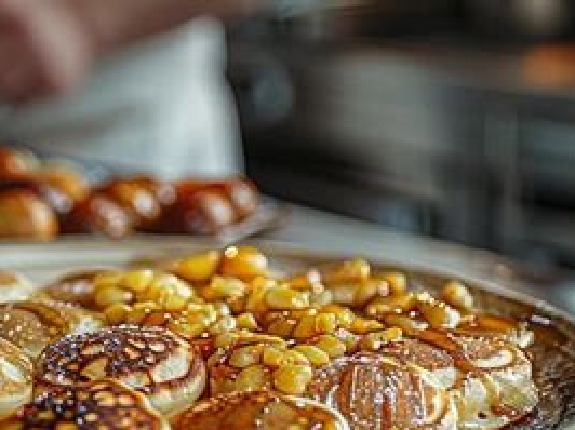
Q: Could you estimate how far the pile of corn kernels at <275, 312> is from the camera?
A: roughly 0.916 metres
Q: Is the point at <5, 390> set back farther from the camera than the point at <150, 249>? Answer yes or no.
A: no
Q: Tell me how far into the scene the point at <68, 318> sits, measured from the camera.
A: roughly 0.919 metres
